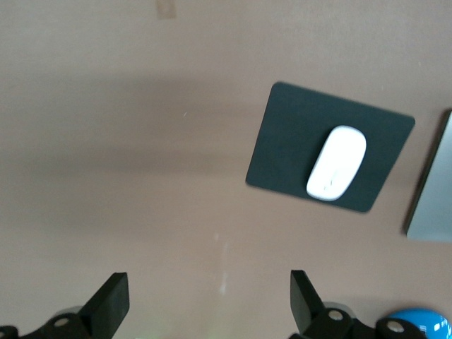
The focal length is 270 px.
### Is the white mouse at pixel x=340, y=160 located on the left relative to the gripper in this image? Return a boolean.
False

### Based on the wrist camera, what up or down move of the end effector aligns it with the white mouse at pixel x=340, y=160?
Approximately 59 mm up.

### What's the depth to the white mouse at pixel x=340, y=160?
Close to 386 mm.

